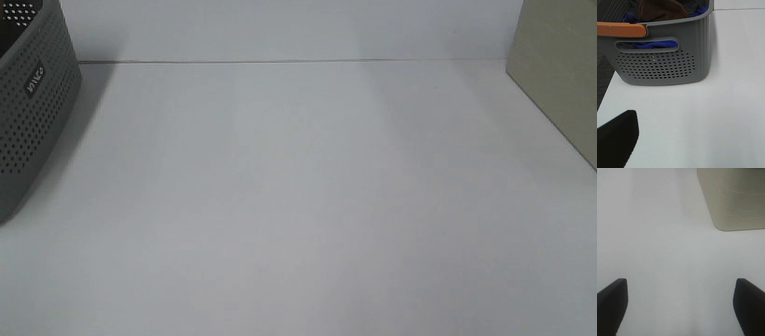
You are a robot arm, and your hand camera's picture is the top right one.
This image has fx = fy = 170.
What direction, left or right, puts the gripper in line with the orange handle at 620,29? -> left
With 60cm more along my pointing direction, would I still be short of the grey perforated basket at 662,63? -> no
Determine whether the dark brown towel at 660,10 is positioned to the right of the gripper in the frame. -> no
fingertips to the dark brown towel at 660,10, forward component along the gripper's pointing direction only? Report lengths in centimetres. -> roughly 41.8cm
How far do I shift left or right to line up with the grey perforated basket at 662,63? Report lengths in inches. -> 3.7in left
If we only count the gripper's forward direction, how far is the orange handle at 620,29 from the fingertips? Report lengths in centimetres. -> roughly 20.0cm
